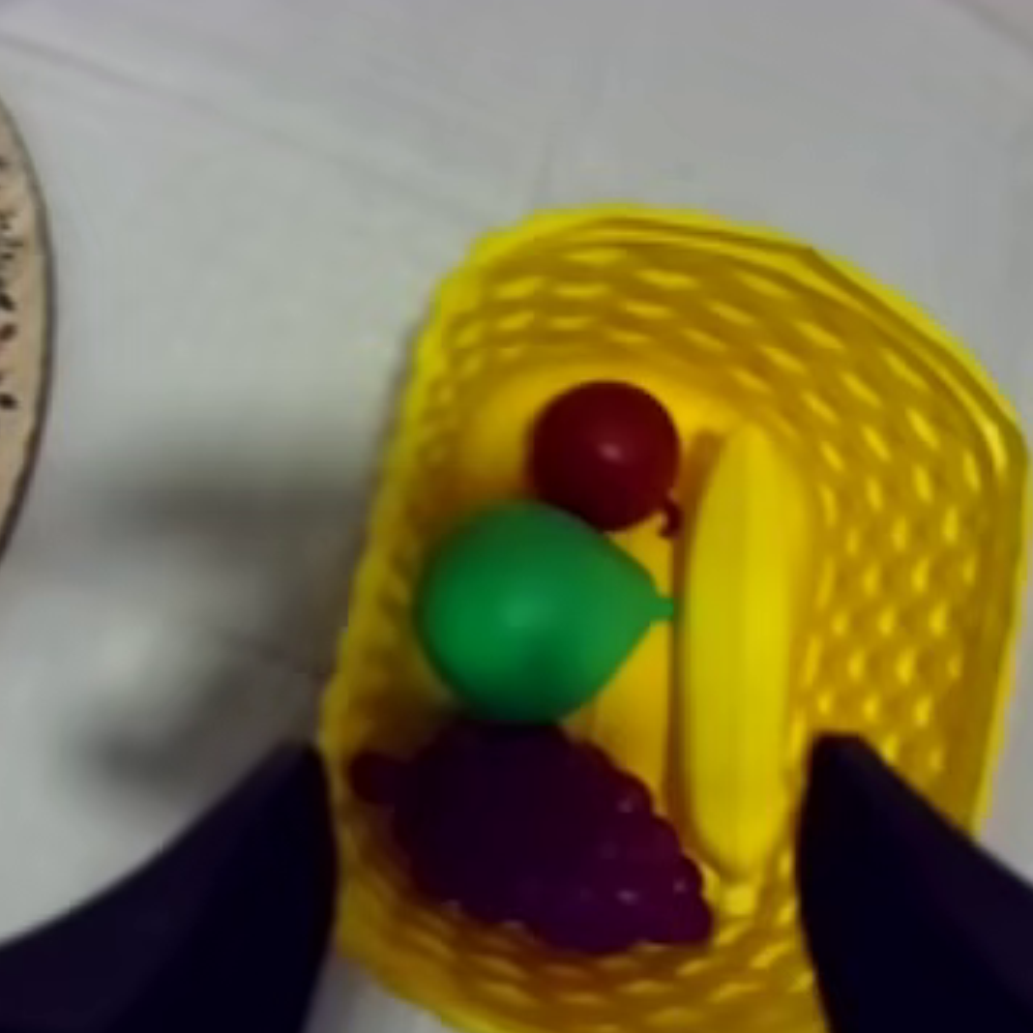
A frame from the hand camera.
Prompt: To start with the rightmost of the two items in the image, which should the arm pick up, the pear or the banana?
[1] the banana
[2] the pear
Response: [1]

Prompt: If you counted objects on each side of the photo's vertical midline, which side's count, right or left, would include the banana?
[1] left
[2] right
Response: [2]

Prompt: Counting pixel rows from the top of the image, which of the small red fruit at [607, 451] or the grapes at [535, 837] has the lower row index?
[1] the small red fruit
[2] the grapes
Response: [1]

